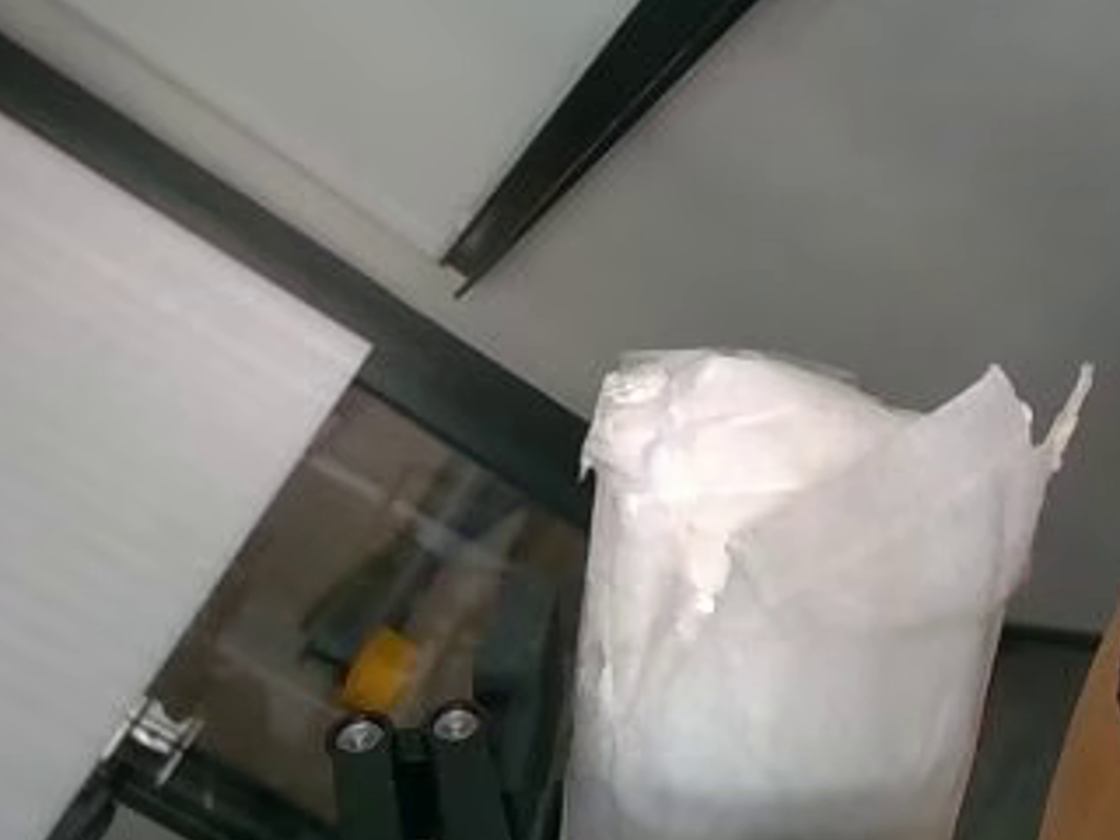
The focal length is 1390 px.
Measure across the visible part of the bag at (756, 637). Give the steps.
Physical span: about 4.3 cm
Edges: (577, 625), (993, 654)
Span in the image = sqrt((993 - 577)^2 + (654 - 625)^2) = 417 px
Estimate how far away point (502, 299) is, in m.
1.936
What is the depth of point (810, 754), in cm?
13.1
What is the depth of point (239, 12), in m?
1.479
